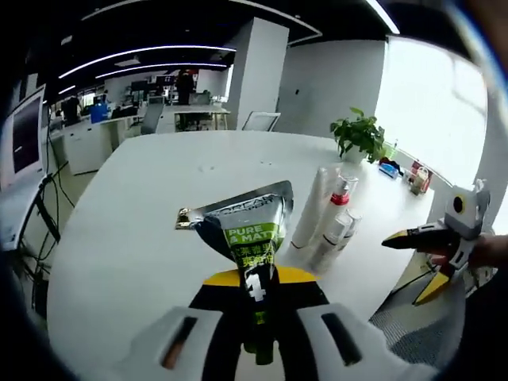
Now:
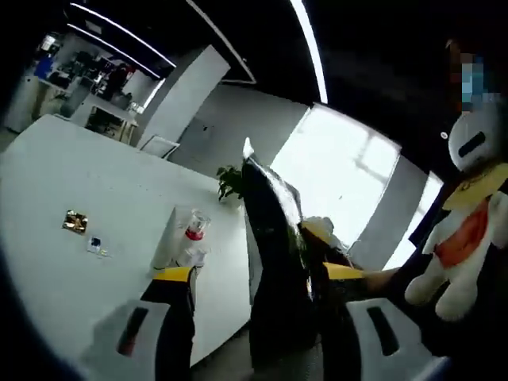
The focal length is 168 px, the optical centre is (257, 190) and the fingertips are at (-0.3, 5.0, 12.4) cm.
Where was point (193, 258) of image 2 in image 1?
[345, 227]
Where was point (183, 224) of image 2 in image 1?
[329, 188]
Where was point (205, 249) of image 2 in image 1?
[355, 213]
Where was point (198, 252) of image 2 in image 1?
[349, 218]
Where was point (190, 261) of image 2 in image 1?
[343, 231]
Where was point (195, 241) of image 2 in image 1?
[342, 206]
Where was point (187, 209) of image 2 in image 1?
[330, 169]
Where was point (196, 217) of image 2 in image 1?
[341, 177]
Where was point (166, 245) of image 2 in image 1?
[311, 218]
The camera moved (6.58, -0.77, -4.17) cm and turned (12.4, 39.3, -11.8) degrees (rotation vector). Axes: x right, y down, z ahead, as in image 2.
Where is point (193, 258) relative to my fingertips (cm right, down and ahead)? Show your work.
Same point in image 1: (345, 227)
Lens distortion: too large to triangulate
Depth ≈ 26.5 cm
Right of the camera ≈ -11.3 cm
Down from the camera ≈ 12.1 cm
From the fingertips = (right, down, depth) − fingertips = (-11.3, 12.1, 26.5) − (-0.3, 5.0, 12.4) = (-11.0, 7.1, 14.1) cm
Between the fingers? no
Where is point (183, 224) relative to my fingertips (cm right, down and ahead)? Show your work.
Same point in image 1: (329, 188)
Lens distortion: too large to triangulate
Depth ≈ 27.9 cm
Right of the camera ≈ -13.3 cm
Down from the camera ≈ 6.1 cm
From the fingertips = (right, down, depth) − fingertips = (-13.3, 6.1, 27.9) − (-0.3, 5.0, 12.4) = (-13.0, 1.1, 15.5) cm
Between the fingers? no
